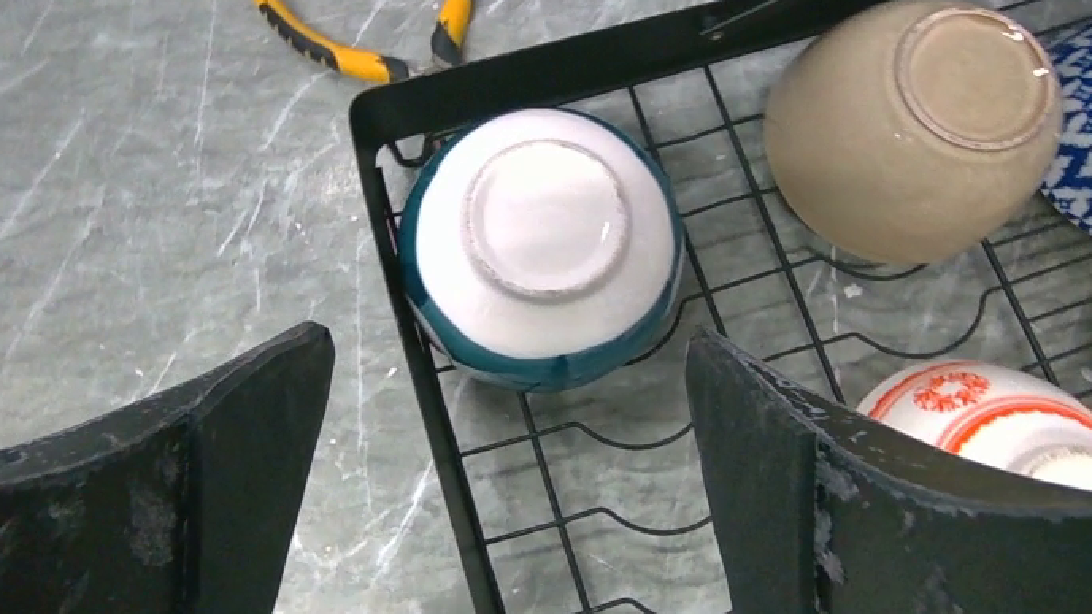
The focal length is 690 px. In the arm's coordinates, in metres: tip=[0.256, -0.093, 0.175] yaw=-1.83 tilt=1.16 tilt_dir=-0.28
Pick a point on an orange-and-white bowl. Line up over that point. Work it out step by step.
Orange-and-white bowl: pixel (988, 411)
Going straight down, the gripper lands at: (507, 379)
Error right in the picture ≈ 0.172 m
Error up in the picture ≈ -0.010 m
Picture right, in the arm's axes = (cos(yaw), sin(yaw)) = (cos(-1.83), sin(-1.83)) = (-0.256, -0.967)
Picture up, in the arm's axes = (-sin(yaw), cos(yaw)) = (0.967, -0.256)
Move = error right × picture right + error up × picture up = 0.172 × (-0.256, -0.967) + (-0.010) × (0.967, -0.256) = (-0.054, -0.164) m
Goal = tip + move = (0.256, -0.093) + (-0.054, -0.164) = (0.202, -0.257) m
Distance to move = √((-0.054)² + (-0.164)²) = 0.173 m
Lined up to begin with (within 0.02 m)? 0.173 ≥ 0.02, so no
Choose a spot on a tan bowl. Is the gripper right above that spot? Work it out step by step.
Tan bowl: pixel (913, 108)
Going straight down, the gripper lands at: (507, 379)
Error right in the picture ≈ 0.146 m
Error up in the picture ≈ 0.097 m
Picture right, in the arm's axes = (cos(yaw), sin(yaw)) = (cos(-1.83), sin(-1.83)) = (-0.256, -0.967)
Picture up, in the arm's axes = (-sin(yaw), cos(yaw)) = (0.967, -0.256)
Move = error right × picture right + error up × picture up = 0.146 × (-0.256, -0.967) + 0.097 × (0.967, -0.256) = (0.056, -0.166) m
Goal = tip + move = (0.256, -0.093) + (0.056, -0.166) = (0.312, -0.259) m
Distance to move = √(0.056² + (-0.166)²) = 0.175 m
Lined up (within 0.02 m)? 0.175 ≥ 0.02, so no
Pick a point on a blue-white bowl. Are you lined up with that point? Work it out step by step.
Blue-white bowl: pixel (538, 240)
Going straight down, the gripper lands at: (507, 379)
Error right in the picture ≈ 0.010 m
Error up in the picture ≈ 0.045 m
Picture right, in the arm's axes = (cos(yaw), sin(yaw)) = (cos(-1.83), sin(-1.83)) = (-0.256, -0.967)
Picture up, in the arm's axes = (-sin(yaw), cos(yaw)) = (0.967, -0.256)
Move = error right × picture right + error up × picture up = 0.010 × (-0.256, -0.967) + 0.045 × (0.967, -0.256) = (0.041, -0.021) m
Goal = tip + move = (0.256, -0.093) + (0.041, -0.021) = (0.297, -0.114) m
Distance to move = √(0.041² + (-0.021)²) = 0.046 m
Lined up (within 0.02 m)? 0.046 ≥ 0.02, so no
